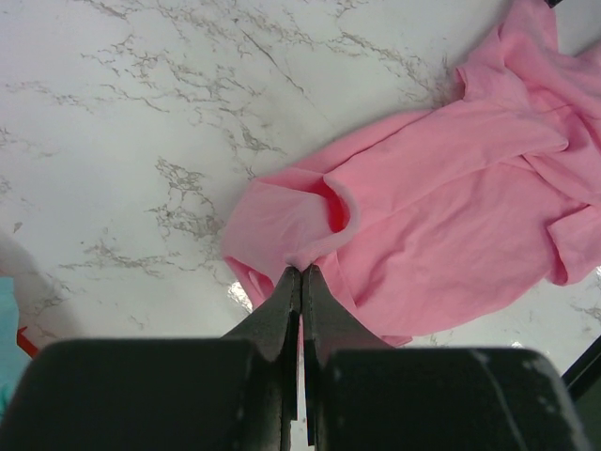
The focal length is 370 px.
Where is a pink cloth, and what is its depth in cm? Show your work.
Location: (430, 215)
Endpoints: (388, 118), (512, 300)
Apparent span = √((512 - 388)² + (300 - 118)²) = 220 px
Real span ≈ 23.8 cm
Distance = focal length · real span / apparent span = 370 · 23.8 / 220 = 40.0 cm
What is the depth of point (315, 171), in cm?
36.3
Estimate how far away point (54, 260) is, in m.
0.361
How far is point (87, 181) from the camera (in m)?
0.360
